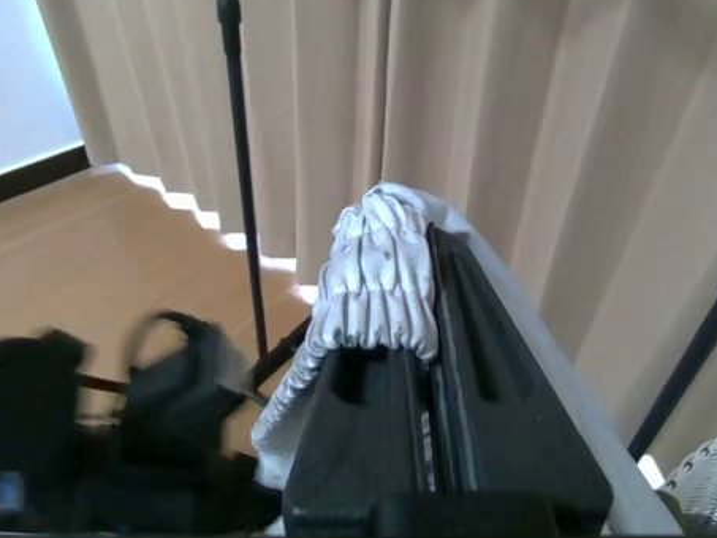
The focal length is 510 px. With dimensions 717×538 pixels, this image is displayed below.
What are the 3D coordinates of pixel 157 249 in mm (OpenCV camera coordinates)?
(-572, -57, 1489)

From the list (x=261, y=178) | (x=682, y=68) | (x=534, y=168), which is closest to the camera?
(x=682, y=68)

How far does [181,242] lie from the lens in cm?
150.4

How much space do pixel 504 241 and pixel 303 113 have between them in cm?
45.4

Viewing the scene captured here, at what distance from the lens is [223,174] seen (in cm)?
133.2

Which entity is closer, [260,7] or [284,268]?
[260,7]

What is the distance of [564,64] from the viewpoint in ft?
2.42

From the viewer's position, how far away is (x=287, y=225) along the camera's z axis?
1312 millimetres

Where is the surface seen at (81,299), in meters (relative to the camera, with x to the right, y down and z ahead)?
(-0.716, 0.080, 1.354)

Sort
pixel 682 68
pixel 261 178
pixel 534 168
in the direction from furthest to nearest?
pixel 261 178, pixel 534 168, pixel 682 68

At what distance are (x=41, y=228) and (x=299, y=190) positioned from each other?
0.94m

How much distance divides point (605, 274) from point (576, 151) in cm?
22.2

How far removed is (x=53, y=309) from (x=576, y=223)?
4.098ft

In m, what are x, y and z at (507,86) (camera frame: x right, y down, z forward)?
(0.223, -0.273, 0.759)

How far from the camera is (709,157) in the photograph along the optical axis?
68.1 centimetres

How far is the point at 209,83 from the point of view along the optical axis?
44.21 inches

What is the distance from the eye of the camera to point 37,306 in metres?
1.34

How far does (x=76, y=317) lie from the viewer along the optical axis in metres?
1.31

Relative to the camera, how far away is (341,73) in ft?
3.04

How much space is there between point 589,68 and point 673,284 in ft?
1.22

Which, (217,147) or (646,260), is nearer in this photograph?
(646,260)

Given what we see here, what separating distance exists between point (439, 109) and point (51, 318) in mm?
1078

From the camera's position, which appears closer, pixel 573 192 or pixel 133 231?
pixel 573 192
